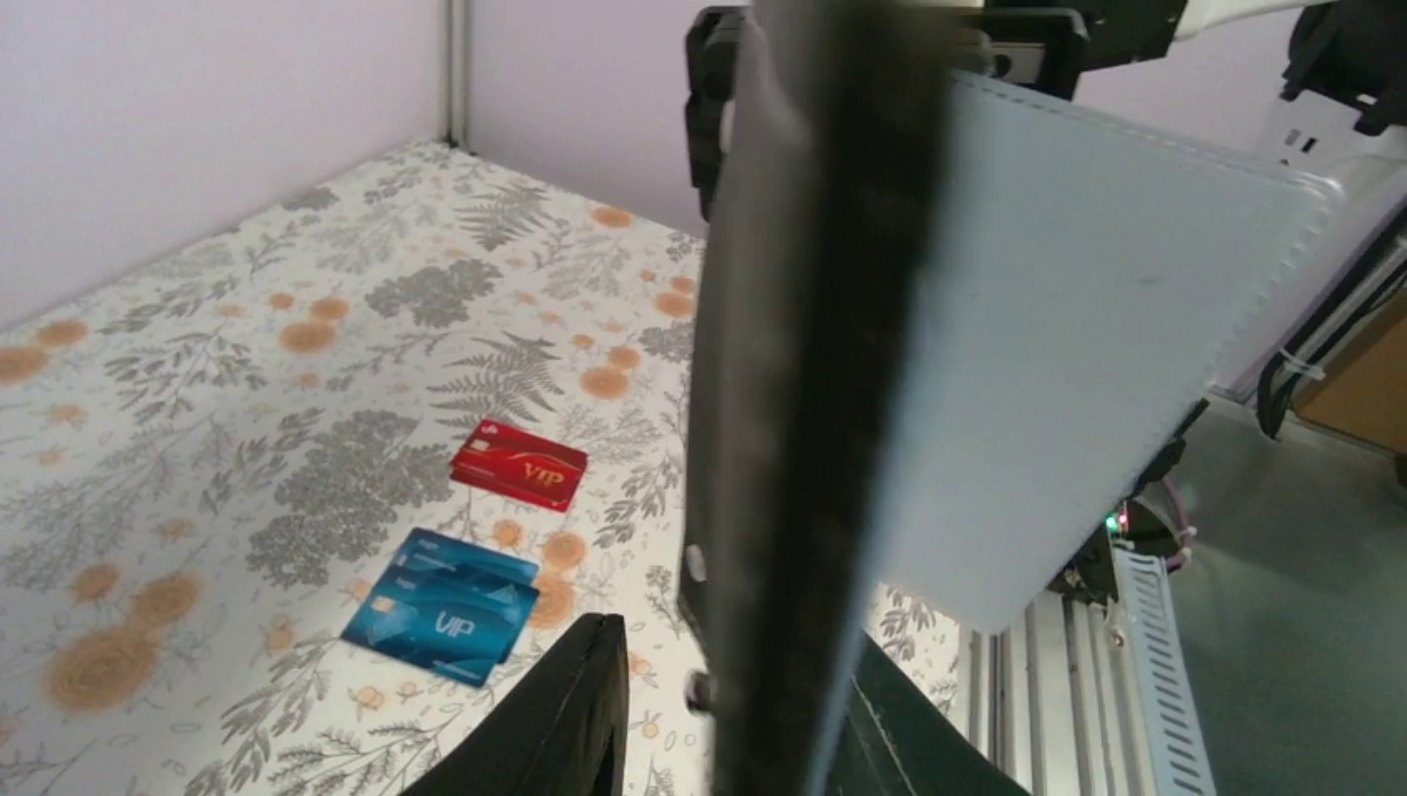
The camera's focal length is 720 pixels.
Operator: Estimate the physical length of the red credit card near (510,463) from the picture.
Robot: 3.5 inches.
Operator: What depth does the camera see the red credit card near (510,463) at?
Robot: 20.4 inches.
